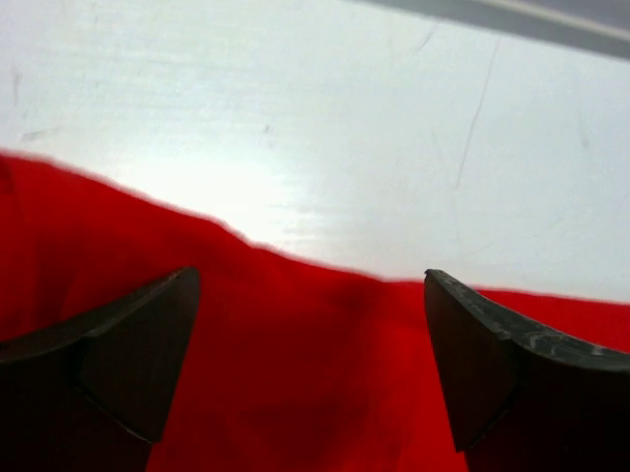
Give the pixel coordinates of the red cloth.
(x=311, y=394)
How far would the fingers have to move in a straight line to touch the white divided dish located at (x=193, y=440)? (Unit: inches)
Not in the image
